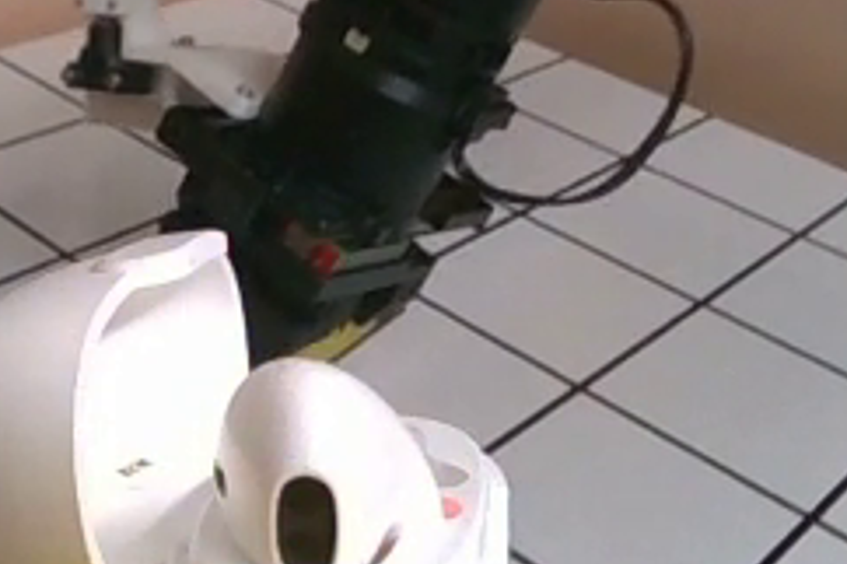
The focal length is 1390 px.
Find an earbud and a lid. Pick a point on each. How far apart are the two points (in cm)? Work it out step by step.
Earbud: pixel (327, 481), depth ≈ 8.1 cm
Lid: pixel (78, 397), depth ≈ 8.1 cm
Difference across the image ≈ 1.5 cm
Depth difference = 8.1 - 8.1 = 0.0 cm
Total distance = √(difference across the image² + depth difference²) = √(1.5² + 0.0²) = 1.5 cm
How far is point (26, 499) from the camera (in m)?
0.082
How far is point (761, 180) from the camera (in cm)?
73.6
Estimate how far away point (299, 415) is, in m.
0.082
